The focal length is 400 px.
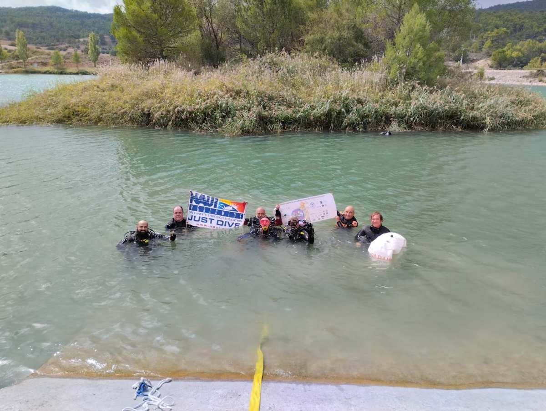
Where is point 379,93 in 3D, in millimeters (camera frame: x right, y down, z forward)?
(5358, -5621, 19969)

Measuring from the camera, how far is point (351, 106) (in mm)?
19312

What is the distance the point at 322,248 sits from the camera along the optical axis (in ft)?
25.8

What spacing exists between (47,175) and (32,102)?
545 inches

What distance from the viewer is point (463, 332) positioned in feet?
16.8

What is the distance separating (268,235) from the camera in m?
8.20

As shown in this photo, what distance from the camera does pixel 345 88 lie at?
19.8 meters

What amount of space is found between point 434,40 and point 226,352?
28178 millimetres

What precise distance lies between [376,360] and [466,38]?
31.7 m

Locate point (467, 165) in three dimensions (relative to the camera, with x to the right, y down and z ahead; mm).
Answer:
(6512, -1325, 13258)

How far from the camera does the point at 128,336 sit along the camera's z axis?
5.12 meters

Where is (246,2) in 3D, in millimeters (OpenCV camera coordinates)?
(-1943, -14780, 28906)

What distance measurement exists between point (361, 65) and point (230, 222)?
786 inches

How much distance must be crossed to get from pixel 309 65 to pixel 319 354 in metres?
20.7

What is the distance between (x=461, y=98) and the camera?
2003cm

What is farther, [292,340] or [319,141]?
[319,141]

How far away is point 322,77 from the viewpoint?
70.7 ft

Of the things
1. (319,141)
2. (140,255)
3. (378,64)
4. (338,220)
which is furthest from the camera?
(378,64)

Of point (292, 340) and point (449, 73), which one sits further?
point (449, 73)

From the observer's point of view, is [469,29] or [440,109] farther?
[469,29]

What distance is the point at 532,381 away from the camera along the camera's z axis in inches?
169

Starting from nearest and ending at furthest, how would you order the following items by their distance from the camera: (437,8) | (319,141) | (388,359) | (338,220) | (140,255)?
(388,359) < (140,255) < (338,220) < (319,141) < (437,8)

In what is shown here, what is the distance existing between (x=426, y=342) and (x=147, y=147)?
1354cm
